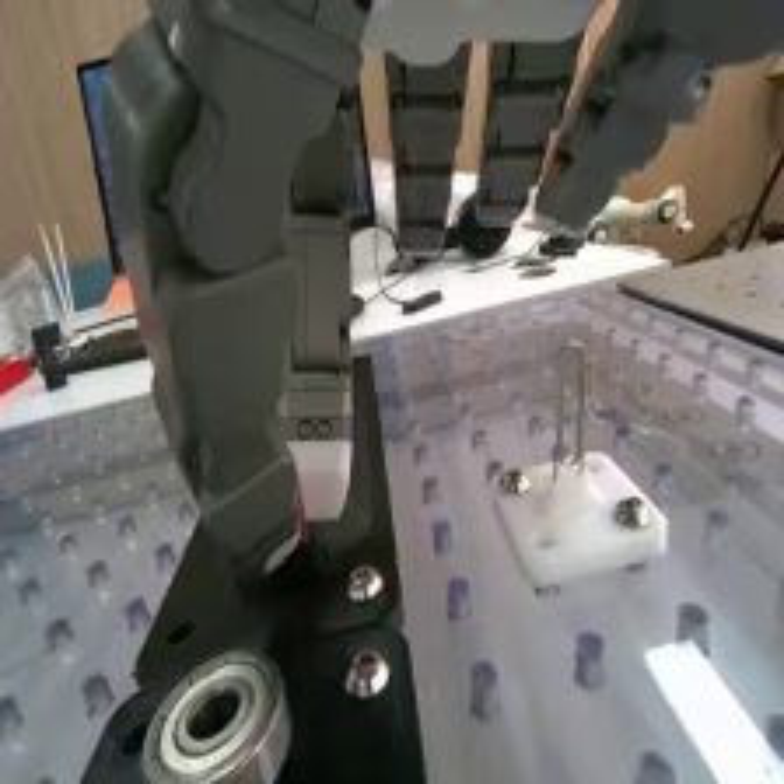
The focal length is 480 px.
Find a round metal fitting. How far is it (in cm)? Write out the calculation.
Location: (197, 722)
Edges: (155, 717), (288, 717)
Size in pixels = 288 - 155 = 133 px
True size ≈ 2.4 cm
Distance from the camera = focal length * true size / size in pixels = 480 * 2.4 / 133 = 8.7 cm
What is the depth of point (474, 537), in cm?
15.1
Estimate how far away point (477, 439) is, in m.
0.203
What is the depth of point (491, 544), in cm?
14.6
